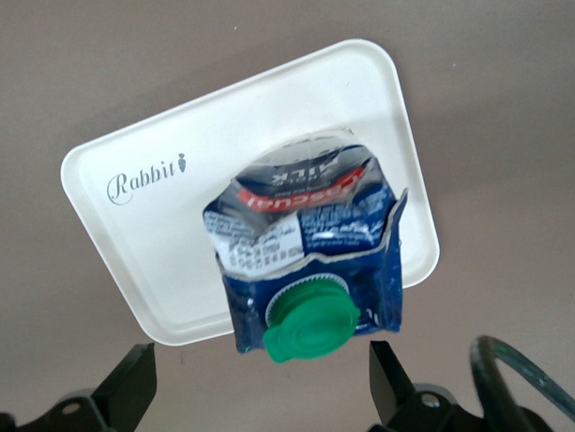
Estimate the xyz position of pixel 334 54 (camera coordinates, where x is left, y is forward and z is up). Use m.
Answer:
(-0.036, 0.277, 0.124)

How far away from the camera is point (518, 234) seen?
0.320m

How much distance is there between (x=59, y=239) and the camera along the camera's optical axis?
35.2 centimetres

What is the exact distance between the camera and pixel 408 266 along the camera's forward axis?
33.1 cm

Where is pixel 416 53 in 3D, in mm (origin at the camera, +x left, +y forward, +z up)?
(-99, 278, 125)

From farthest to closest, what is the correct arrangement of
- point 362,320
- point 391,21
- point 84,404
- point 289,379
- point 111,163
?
point 289,379 → point 111,163 → point 391,21 → point 362,320 → point 84,404

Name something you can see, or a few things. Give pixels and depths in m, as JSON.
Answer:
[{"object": "green cap", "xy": [310, 327], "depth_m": 0.120}, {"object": "carton", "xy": [303, 239], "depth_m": 0.119}, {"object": "tray", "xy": [163, 224], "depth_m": 0.336}]

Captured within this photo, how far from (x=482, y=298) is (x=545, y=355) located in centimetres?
9.5

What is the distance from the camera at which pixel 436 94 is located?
0.940ft

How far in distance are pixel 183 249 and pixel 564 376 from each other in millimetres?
400

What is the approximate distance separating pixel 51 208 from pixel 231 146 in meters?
0.189

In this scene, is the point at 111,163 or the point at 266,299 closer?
the point at 266,299

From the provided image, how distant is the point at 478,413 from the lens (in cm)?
38.5

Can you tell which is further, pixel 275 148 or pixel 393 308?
pixel 275 148

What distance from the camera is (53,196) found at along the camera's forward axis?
1.109 feet

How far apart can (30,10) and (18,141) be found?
110mm

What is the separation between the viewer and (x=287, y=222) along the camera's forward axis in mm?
122

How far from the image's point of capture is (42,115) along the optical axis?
314mm
